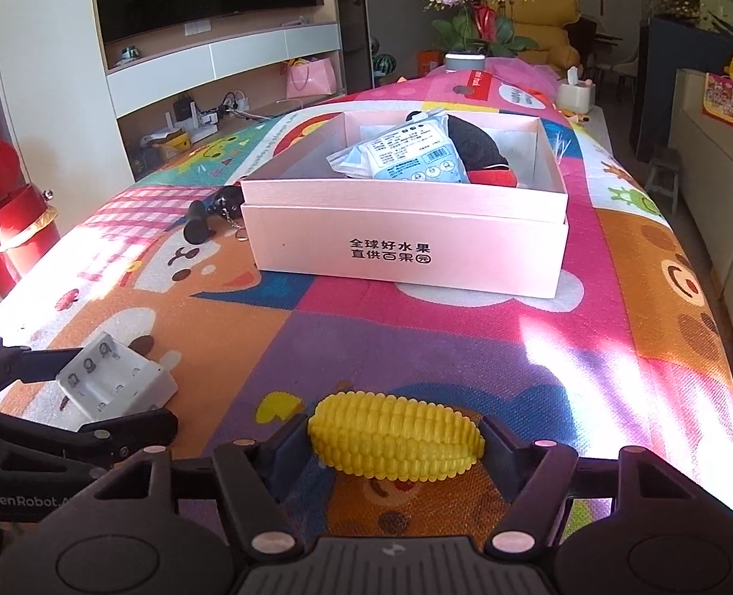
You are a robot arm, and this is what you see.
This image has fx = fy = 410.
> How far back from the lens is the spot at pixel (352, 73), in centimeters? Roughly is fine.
265 centimeters.
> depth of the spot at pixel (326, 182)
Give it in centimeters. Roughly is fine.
Around 23 centimeters.
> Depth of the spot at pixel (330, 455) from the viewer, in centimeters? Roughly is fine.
The depth is 12 centimeters.
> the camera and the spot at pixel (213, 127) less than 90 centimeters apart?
No
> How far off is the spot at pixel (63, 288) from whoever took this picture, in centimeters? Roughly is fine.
About 32 centimeters from the camera.
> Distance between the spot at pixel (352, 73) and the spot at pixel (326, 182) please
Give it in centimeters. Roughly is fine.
~289 centimeters
